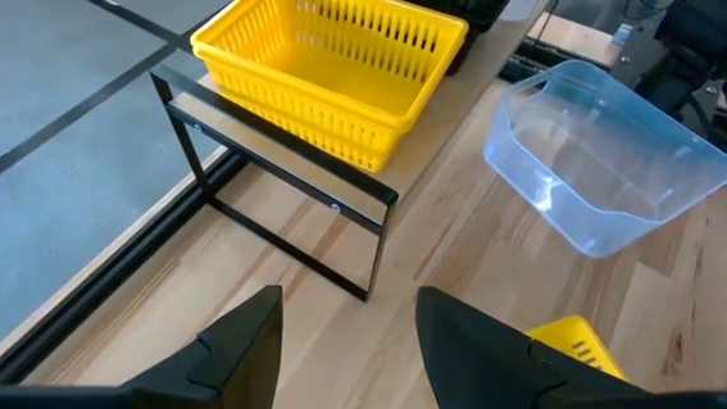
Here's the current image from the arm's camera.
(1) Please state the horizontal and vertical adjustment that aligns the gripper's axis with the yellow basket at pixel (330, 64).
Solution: Shift 3 mm to the left and 70 mm up.
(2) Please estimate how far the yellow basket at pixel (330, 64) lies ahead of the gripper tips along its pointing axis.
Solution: 273 mm along the approach axis.
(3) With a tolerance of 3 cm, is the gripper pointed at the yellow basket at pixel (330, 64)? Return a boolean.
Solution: false
